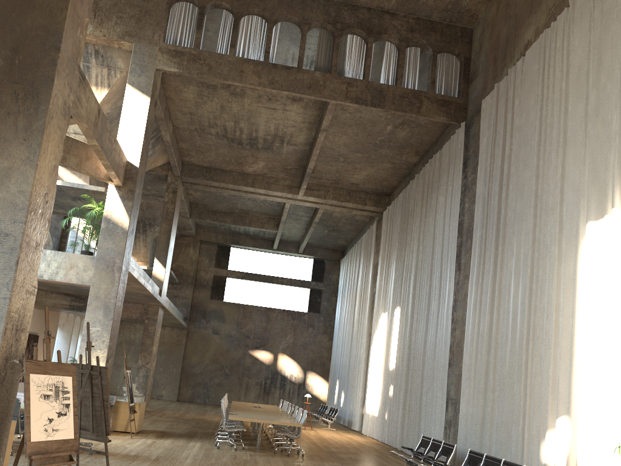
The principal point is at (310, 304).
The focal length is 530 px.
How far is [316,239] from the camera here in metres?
28.7

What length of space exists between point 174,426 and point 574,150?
12.1m

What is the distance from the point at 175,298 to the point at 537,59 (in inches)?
870

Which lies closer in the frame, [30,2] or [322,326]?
[30,2]

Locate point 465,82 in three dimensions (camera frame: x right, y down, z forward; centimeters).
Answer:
(410, -588, 1412)

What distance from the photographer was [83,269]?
1252 cm

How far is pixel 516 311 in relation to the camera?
975cm

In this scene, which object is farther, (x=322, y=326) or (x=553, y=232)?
(x=322, y=326)

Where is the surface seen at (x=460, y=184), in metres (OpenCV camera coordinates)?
(3.77, -3.02, 13.37)

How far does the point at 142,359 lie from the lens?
19.1 m

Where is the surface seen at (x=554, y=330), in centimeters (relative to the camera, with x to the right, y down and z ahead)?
(386, 41, 843)

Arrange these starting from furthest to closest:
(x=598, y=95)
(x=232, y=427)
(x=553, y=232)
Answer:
(x=232, y=427) > (x=553, y=232) > (x=598, y=95)

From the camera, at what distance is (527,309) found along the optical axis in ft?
30.4

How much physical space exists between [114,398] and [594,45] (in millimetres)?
18391

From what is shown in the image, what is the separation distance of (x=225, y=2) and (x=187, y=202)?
1137 cm

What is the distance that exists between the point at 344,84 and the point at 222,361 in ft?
60.2

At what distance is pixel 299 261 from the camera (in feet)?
194

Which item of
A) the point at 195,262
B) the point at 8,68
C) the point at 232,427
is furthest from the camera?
the point at 195,262

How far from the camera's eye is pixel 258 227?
2585cm

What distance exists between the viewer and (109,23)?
13.0m

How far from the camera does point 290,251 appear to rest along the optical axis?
97.7 feet

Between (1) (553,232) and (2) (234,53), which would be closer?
(1) (553,232)

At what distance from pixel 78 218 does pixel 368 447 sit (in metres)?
15.4
